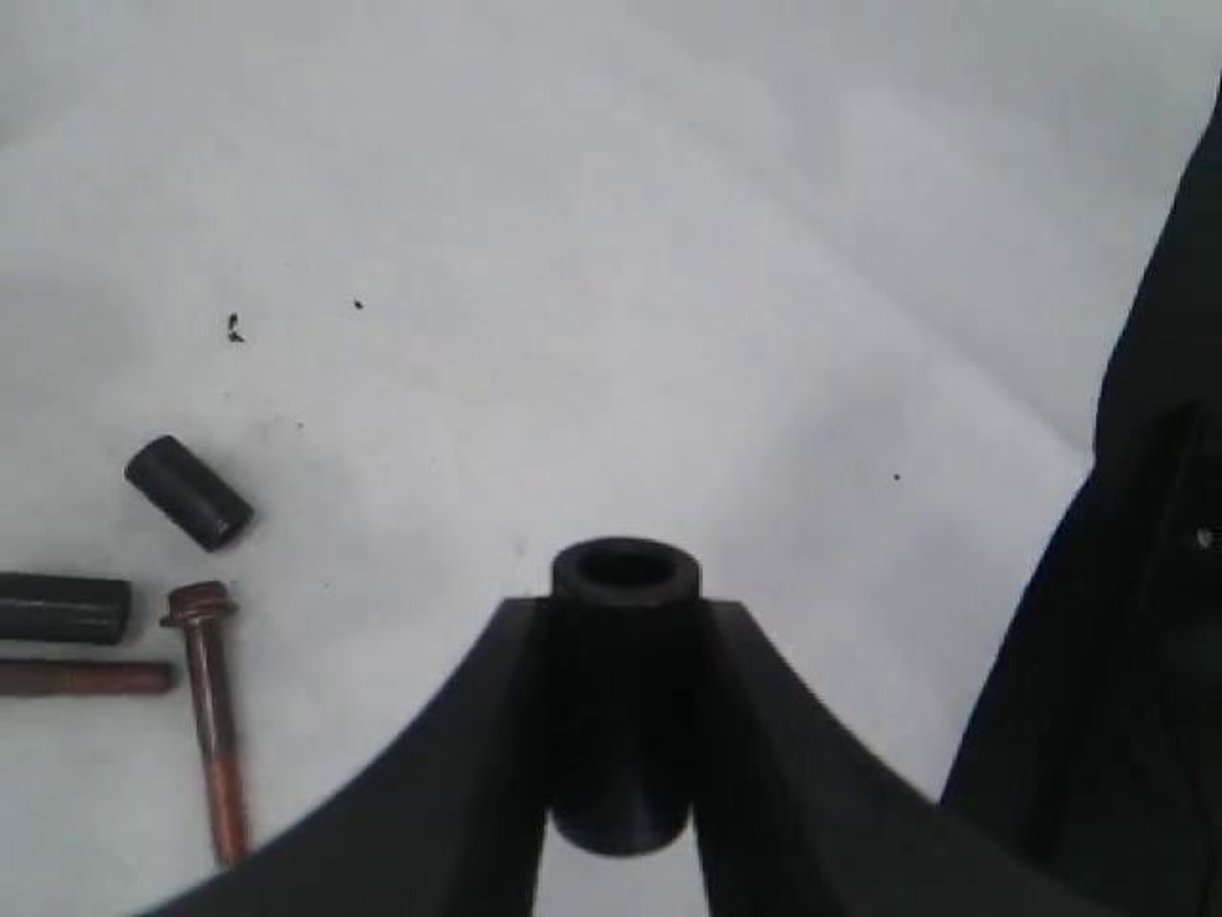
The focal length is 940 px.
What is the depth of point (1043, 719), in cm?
35.4
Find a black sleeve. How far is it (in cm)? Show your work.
Location: (623, 747)
Edge pixels: (623, 539), (623, 856)
Span in the image = 856 - 539 = 317 px
True span: about 3.6 cm
Depth = focal length * true span / span in the image = 940 * 3.6 / 317 = 10.7 cm
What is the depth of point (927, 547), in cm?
36.0
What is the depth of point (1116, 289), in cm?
45.4
